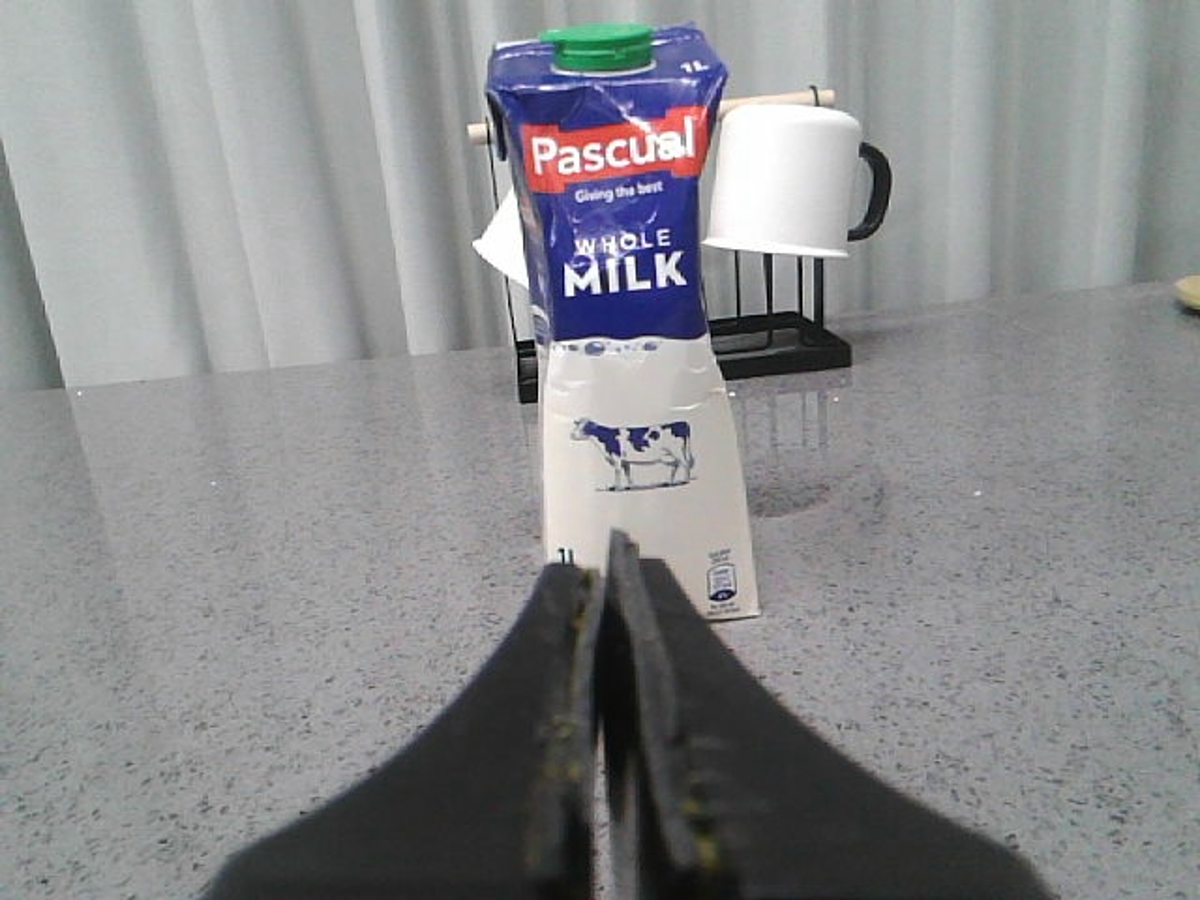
**If the image were rotated by two quarter turns, would the cup sit on the right or left?**
left

**If this photo were flipped vertically, which side would the cup be on, left or right?**
right

